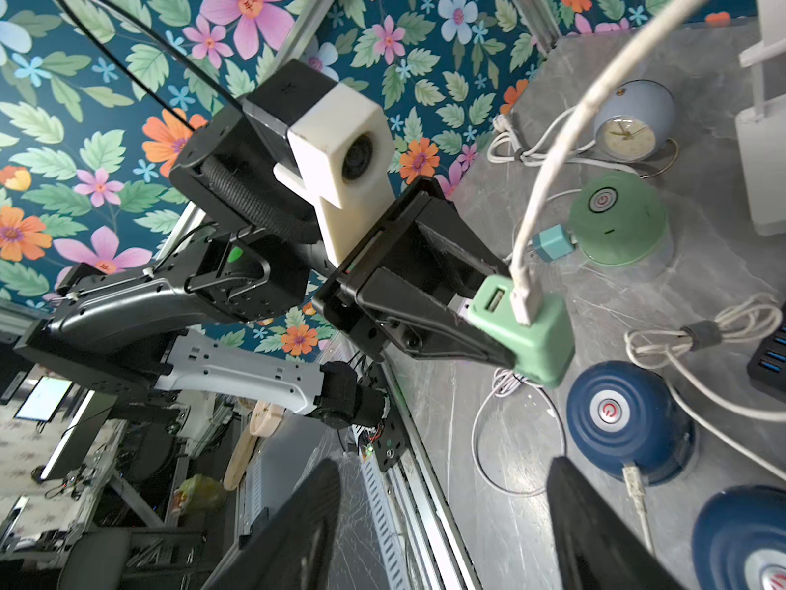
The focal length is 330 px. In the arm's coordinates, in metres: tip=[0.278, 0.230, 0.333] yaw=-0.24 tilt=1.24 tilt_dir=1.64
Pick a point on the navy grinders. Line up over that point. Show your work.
Navy grinders: at (625, 414)
Spot straight below the gripper: (681, 533)
Gap right in the picture ~ 0.011 m (as if seen from straight overhead; perspective puts the point's pixel left of the landing spot)
Gap up in the picture ~ 0.065 m
Picture right, in the arm's axes = (cos(yaw), sin(yaw)) = (cos(-0.24), sin(-0.24)) = (0.971, -0.238)
Picture up, in the arm's axes = (-sin(yaw), cos(yaw)) = (0.238, 0.971)
Move = gap right * picture right + gap up * picture up = 0.011 * (0.971, -0.238) + 0.065 * (0.238, 0.971) = (0.026, 0.060) m
Goal = tip + move = (0.278, 0.230) + (0.026, 0.060) = (0.304, 0.290) m
Distance to move = sqrt(0.026**2 + 0.060**2) = 0.065 m
Lined up to begin with (within 0.02 m)? 0.065 >= 0.02, so no
